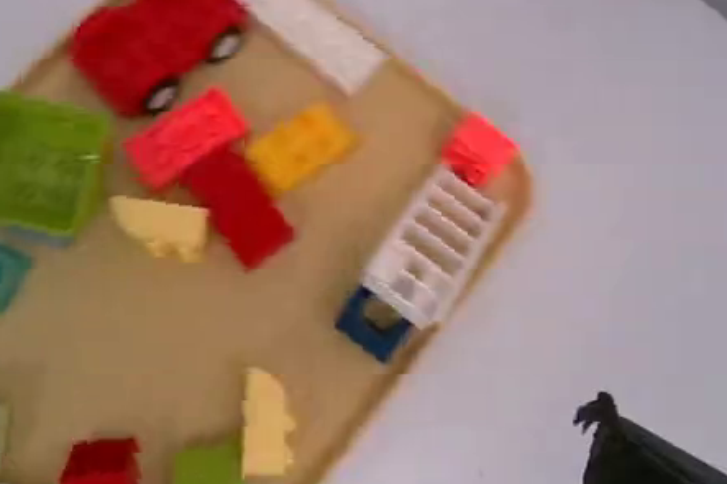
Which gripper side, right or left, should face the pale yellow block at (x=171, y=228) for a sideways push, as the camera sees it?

Left

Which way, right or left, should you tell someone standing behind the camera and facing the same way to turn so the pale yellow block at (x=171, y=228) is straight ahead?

Left

